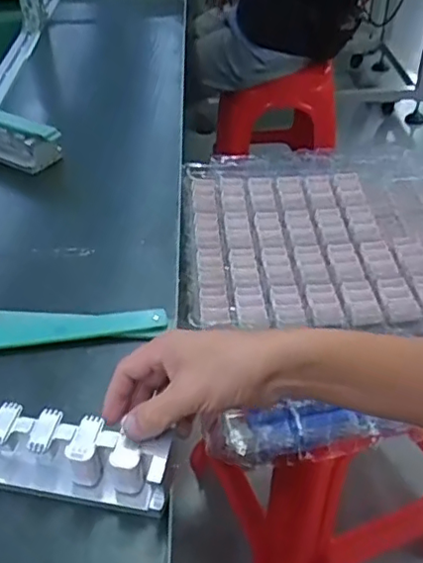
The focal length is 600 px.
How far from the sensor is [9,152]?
821mm

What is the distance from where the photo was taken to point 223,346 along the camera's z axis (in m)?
0.414

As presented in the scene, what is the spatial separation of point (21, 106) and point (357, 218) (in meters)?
0.791

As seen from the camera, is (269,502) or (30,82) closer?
(269,502)

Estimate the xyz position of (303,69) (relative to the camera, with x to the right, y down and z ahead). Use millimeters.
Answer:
(271, -627, 1802)

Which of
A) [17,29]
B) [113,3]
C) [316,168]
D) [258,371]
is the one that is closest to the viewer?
[258,371]

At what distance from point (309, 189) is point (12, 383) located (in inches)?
21.35

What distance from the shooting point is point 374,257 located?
2.562 ft

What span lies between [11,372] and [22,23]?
941mm

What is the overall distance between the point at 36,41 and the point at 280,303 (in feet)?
2.882

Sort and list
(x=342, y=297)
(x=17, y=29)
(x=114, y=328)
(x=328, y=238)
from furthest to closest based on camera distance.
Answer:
(x=17, y=29), (x=328, y=238), (x=342, y=297), (x=114, y=328)

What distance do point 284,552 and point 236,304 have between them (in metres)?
0.522

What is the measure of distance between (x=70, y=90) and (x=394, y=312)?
0.989m

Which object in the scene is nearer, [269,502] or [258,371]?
[258,371]

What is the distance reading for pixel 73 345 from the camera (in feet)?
1.824

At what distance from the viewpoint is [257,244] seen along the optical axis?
81.2 centimetres

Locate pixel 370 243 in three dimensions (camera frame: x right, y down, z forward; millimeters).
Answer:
(211, -49, 805)

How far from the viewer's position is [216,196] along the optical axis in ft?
2.924

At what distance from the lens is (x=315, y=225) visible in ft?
2.765

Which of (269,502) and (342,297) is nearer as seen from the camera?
(342,297)

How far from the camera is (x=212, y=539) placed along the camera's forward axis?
118.0 centimetres

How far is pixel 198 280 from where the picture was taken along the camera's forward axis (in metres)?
0.745

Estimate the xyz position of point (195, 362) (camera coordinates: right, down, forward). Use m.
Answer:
(-0.011, 0.057, 0.413)
